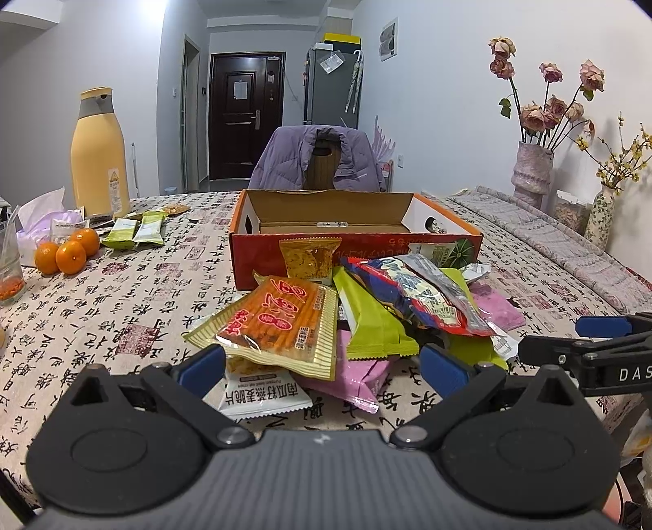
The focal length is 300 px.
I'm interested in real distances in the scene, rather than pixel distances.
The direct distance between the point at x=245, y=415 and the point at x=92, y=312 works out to 25.1 cm.
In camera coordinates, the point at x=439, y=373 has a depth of 11.6 cm.
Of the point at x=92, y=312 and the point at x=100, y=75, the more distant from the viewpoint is the point at x=100, y=75.
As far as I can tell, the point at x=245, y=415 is 17.6 cm from the camera.
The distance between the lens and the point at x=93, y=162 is 47.8 cm.
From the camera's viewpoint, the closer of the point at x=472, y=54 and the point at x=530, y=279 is the point at x=530, y=279.
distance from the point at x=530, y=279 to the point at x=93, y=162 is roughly 86.8 cm
